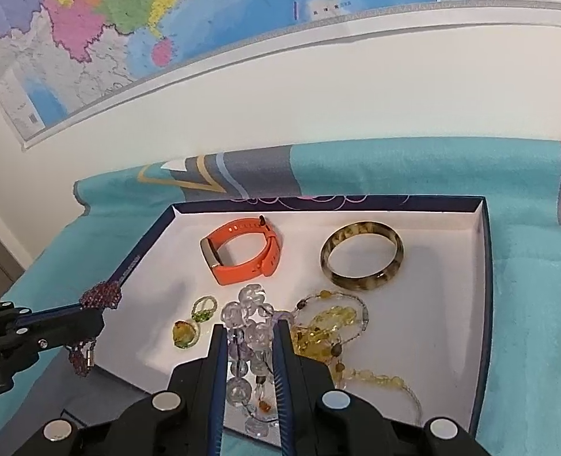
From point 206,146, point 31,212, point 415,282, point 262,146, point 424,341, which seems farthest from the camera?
point 31,212

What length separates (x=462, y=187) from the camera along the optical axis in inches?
10.63

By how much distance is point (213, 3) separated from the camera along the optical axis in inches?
10.83

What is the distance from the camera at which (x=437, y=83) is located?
0.820ft

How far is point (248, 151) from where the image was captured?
0.368 meters

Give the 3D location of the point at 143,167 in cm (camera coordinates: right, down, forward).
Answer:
(-18.5, -8.4, 45.1)

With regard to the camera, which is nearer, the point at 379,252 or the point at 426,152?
the point at 379,252

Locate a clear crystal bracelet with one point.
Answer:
(245, 311)

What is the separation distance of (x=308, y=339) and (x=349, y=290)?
0.162ft

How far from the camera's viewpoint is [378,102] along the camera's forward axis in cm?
28.5

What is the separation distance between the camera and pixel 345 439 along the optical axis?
0.201ft

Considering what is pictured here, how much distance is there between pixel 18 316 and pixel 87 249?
284 mm

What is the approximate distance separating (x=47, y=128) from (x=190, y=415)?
0.646 meters

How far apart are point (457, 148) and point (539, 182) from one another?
0.078 meters

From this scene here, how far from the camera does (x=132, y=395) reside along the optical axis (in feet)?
0.730

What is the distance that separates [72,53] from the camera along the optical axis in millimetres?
377

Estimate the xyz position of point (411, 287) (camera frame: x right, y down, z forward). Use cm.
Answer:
(8.7, 3.8, 22.1)

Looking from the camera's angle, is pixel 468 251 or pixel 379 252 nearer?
pixel 468 251
